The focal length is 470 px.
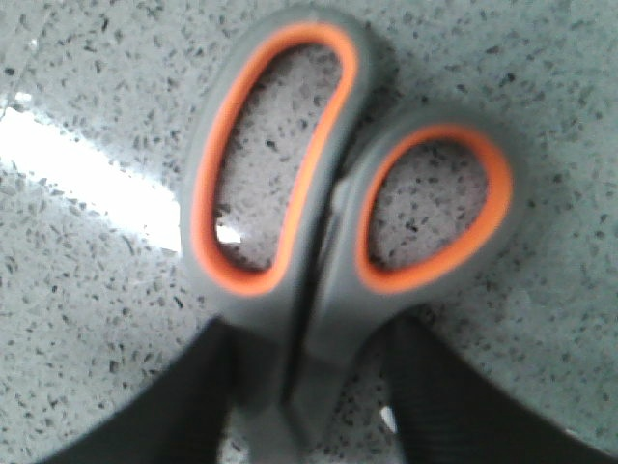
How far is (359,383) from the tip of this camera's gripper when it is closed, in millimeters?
19

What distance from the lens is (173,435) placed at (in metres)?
0.07

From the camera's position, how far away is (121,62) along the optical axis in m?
0.12

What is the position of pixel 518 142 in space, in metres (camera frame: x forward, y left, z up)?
(0.118, -0.051, 0.020)

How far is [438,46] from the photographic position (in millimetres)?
115

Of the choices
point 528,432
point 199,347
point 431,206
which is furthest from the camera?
point 431,206

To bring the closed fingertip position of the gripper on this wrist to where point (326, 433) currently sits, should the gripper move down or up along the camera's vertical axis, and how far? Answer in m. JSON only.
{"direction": "down", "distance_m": 0.025}

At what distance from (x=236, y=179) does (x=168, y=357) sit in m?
0.05

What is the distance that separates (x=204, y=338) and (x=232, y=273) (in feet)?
0.06

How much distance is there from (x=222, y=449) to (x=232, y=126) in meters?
0.07

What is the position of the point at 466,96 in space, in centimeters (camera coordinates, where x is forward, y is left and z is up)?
(11.7, -3.8, 3.1)

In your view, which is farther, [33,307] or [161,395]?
[33,307]

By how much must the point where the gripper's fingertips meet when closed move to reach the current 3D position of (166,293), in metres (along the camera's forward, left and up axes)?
(0.006, 0.038, 0.013)

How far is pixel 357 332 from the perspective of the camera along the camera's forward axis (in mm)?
114

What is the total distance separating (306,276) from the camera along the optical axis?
0.370 feet

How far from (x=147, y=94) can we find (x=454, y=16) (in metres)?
0.08

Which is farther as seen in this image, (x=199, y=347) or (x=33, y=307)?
(x=33, y=307)

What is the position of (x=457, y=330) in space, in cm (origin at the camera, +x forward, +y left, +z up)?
(12.5, -3.8, -2.9)

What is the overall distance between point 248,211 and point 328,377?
1.81 inches

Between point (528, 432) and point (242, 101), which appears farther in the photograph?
point (242, 101)

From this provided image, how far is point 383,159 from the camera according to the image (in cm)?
10.7

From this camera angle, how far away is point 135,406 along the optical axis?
7.7 cm

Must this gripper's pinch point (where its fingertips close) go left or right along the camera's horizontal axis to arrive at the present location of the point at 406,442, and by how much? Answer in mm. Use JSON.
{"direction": "right", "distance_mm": 19}

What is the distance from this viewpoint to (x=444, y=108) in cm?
10.7

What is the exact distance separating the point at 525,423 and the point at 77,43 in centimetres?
12.1

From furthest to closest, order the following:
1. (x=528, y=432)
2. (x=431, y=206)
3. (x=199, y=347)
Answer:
(x=431, y=206), (x=199, y=347), (x=528, y=432)

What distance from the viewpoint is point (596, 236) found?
0.12m
